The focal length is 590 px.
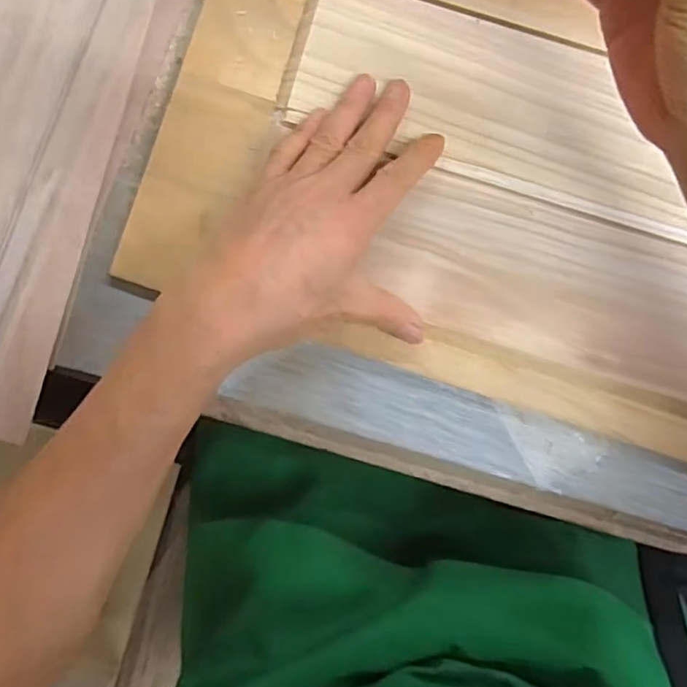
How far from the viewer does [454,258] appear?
0.326 meters

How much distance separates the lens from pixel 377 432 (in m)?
0.355

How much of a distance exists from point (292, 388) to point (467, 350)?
0.104m

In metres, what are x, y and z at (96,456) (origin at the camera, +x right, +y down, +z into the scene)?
(-0.104, 0.045, 0.259)

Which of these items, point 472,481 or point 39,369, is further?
point 472,481

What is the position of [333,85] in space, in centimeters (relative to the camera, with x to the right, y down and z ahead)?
(-0.6, -14.9, 31.8)

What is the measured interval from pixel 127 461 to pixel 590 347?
251 mm

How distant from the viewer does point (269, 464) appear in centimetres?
44.8

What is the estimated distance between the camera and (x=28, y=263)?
297mm

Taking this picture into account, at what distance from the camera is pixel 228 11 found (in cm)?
32.3

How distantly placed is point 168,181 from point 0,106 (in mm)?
94

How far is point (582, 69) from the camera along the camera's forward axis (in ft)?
1.050

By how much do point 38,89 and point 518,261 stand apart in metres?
0.257

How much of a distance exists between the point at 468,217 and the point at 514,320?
0.209 ft

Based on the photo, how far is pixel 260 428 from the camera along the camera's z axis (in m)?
0.361

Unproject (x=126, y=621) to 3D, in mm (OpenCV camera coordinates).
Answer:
(-208, 258, 612)

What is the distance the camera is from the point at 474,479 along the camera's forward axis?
1.205ft

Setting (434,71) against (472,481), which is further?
(472,481)

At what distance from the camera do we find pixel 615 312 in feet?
1.102

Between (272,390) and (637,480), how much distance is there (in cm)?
22.3
